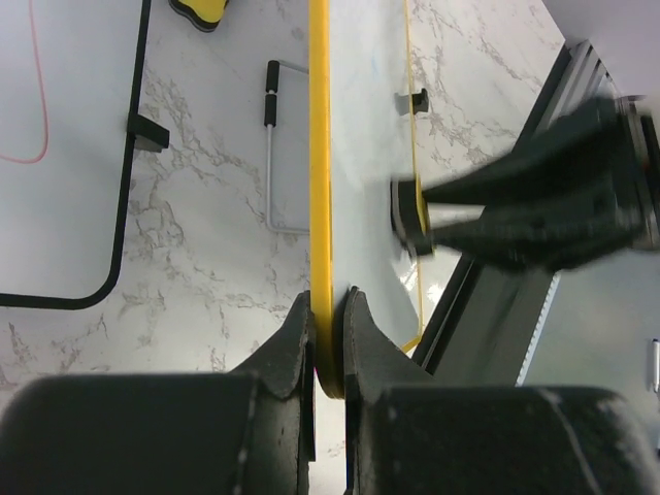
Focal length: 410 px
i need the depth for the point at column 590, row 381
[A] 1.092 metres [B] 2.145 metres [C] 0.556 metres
[C]
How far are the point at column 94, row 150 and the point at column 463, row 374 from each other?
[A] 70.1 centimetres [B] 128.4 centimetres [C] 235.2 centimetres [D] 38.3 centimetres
[D]
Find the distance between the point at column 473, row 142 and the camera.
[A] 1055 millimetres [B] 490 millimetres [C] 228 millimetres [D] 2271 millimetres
[B]
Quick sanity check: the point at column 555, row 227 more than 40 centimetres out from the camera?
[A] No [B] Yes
[A]
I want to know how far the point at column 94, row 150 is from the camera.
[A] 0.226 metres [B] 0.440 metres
[A]
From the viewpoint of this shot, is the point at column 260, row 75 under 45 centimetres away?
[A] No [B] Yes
[B]
